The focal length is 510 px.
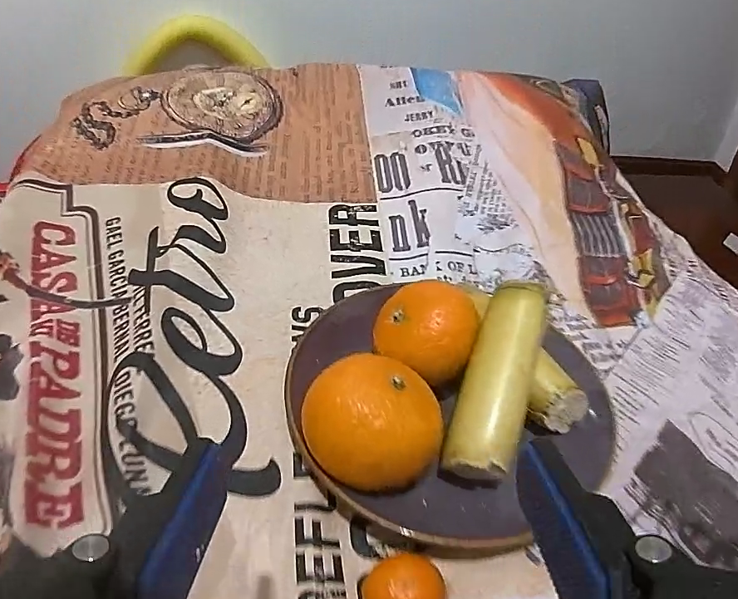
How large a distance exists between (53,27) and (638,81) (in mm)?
1802

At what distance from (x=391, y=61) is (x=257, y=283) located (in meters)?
1.124

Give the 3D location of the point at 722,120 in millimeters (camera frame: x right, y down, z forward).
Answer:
(1519, -784, 1719)

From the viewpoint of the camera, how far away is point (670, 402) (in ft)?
1.000

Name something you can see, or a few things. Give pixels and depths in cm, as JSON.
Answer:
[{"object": "small orange", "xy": [402, 591], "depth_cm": 19.2}, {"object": "table", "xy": [206, 243], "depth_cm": 36.1}, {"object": "dark round plate", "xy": [440, 510], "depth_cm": 23.6}]

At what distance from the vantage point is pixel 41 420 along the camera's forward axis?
23.7 centimetres

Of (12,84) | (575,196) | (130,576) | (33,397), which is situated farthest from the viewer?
(12,84)

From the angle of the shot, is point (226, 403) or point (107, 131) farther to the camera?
point (107, 131)

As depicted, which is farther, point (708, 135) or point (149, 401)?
point (708, 135)

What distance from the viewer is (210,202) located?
1.268 feet

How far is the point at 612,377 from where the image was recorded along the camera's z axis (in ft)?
1.047

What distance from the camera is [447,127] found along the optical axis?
50.3 centimetres

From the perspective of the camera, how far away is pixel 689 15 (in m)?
1.325

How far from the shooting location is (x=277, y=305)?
35.0cm

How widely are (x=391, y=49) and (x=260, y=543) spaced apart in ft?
4.281

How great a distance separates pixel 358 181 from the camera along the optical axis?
1.511 ft

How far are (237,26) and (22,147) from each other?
665mm

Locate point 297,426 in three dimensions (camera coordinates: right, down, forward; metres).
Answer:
(-0.036, 0.064, 0.251)
